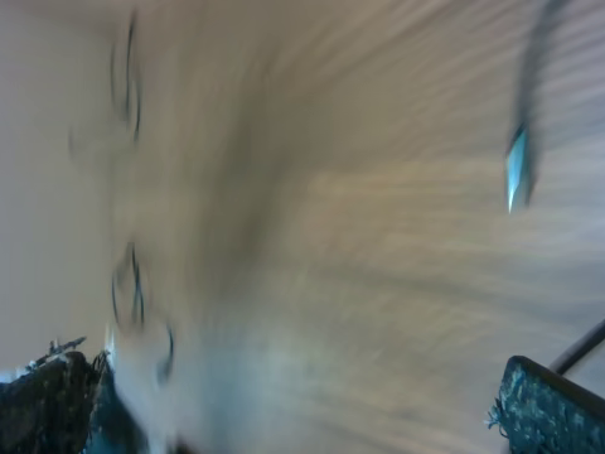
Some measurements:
(1) The spot at pixel (x=175, y=151) further away than the spot at pixel (x=368, y=150)?
Solution: yep
(2) I need to know which of the spot at pixel (x=164, y=247) and the spot at pixel (x=475, y=250) is farther from the camera. Answer in a sentence.
Solution: The spot at pixel (x=164, y=247), it's more distant.
(3) How far off is the spot at pixel (x=569, y=366) from whoever took this picture? Roughly is fine. Answer in a sentence.
Solution: It's 19 cm away.
